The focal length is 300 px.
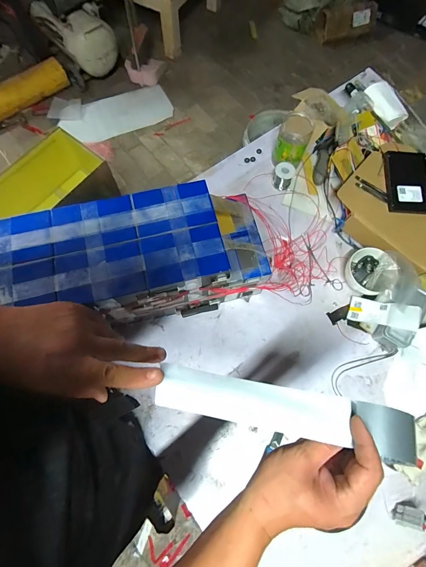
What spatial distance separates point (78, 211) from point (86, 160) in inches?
36.34

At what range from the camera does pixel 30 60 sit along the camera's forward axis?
192.9cm

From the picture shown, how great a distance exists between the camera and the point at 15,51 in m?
1.910

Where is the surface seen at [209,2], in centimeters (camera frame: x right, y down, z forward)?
(-2.2, -196.9, 210.3)

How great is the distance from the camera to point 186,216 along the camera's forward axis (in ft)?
1.842

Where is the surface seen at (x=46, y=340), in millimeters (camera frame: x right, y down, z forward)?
(-165, 56, 298)

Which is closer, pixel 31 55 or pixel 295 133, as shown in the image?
pixel 295 133

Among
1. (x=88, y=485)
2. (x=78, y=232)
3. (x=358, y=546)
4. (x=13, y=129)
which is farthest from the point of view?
(x=13, y=129)

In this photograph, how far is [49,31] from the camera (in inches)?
66.21

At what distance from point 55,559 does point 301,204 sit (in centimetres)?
82.0

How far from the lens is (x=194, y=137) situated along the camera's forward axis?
1777 mm

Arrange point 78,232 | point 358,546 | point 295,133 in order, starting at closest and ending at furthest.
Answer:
point 78,232, point 358,546, point 295,133

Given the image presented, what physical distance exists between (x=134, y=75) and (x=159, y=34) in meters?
0.306

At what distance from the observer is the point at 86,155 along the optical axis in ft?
4.268

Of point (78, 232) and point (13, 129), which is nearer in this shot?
point (78, 232)

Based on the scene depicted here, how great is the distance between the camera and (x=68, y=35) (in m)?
1.591

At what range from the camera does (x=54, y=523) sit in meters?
0.266

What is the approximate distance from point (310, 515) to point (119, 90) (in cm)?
220.7

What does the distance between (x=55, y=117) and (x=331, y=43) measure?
1.826 m

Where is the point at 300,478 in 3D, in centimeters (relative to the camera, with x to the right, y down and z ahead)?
(8.3, 18.6, 28.5)

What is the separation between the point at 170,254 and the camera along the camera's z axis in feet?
1.757

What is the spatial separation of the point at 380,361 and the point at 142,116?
1824 millimetres

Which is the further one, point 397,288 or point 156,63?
point 156,63
